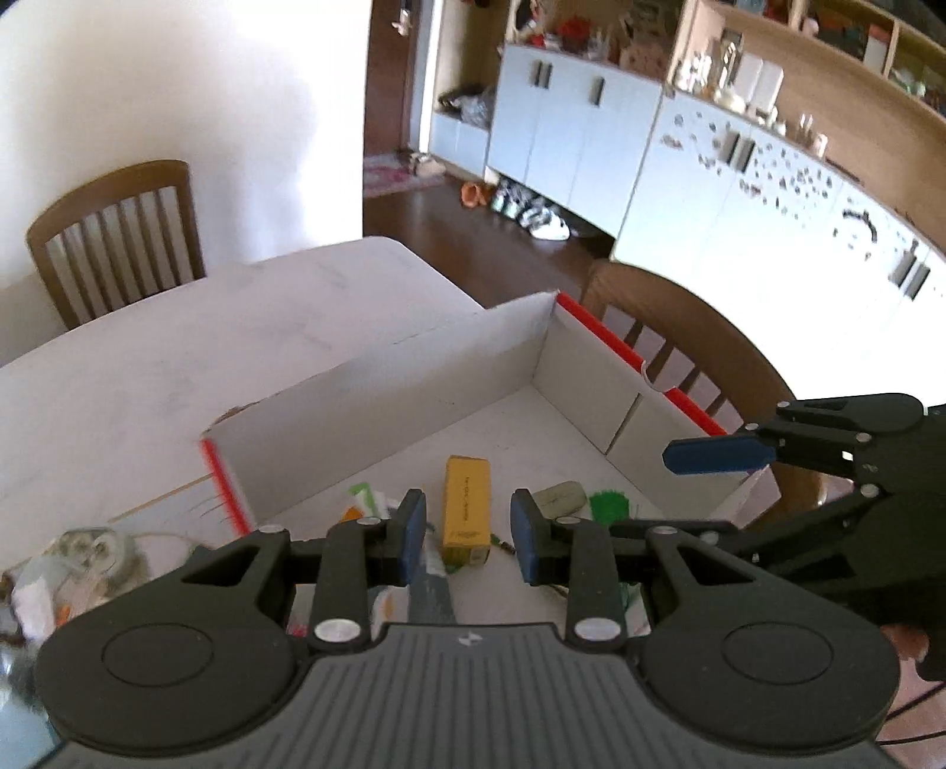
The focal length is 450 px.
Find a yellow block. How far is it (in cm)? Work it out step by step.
Pixel: (467, 490)
Edge pixels: (465, 564), (469, 457)
Span in the image = √((469 - 465)² + (564 - 457)²) = 107 px
True span ≈ 7.7 cm
Depth = focal length × true span / span in the image = 450 × 7.7 / 107 = 32.4 cm
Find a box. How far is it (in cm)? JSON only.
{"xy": [527, 385], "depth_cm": 42.0}
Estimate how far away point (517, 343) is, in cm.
36.3
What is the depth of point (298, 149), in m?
1.044
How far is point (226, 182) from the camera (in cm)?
97.0
